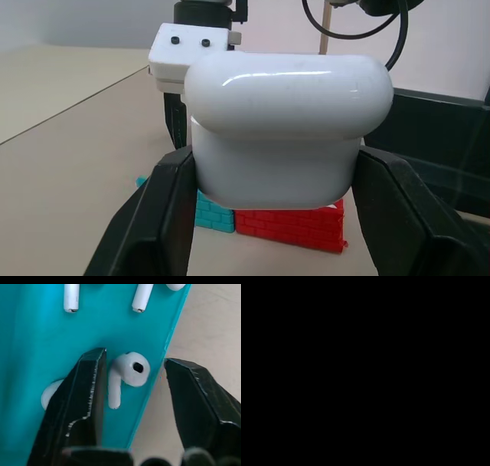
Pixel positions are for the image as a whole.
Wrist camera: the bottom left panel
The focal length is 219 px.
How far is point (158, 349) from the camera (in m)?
0.107
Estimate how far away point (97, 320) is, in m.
0.100
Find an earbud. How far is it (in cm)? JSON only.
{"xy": [126, 374], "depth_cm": 9.9}
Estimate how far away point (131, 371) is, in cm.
9.8
